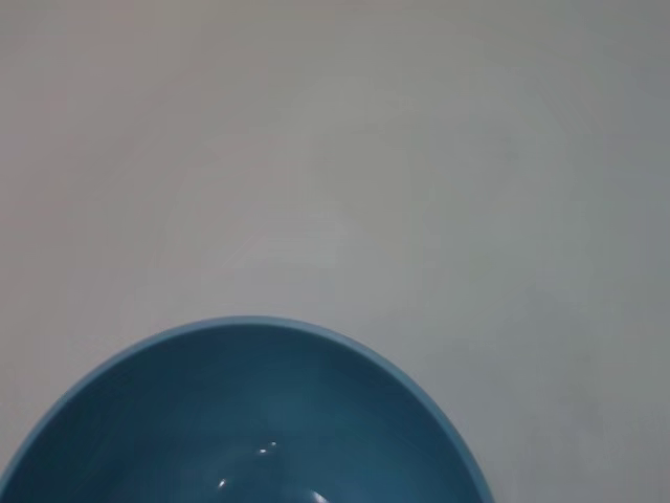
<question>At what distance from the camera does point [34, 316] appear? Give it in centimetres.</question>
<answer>Its depth is about 31.0 centimetres.</answer>
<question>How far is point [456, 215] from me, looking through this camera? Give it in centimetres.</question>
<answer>30.3 centimetres from the camera.</answer>
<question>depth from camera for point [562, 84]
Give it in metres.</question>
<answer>The camera is 0.329 metres from point [562, 84].</answer>
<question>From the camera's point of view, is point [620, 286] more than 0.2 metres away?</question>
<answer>yes</answer>
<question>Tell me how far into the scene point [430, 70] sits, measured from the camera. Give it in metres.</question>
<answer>It's roughly 0.349 metres from the lens.</answer>
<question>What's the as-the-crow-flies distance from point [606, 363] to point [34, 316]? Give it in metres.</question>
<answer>Best guess: 0.263 metres.</answer>
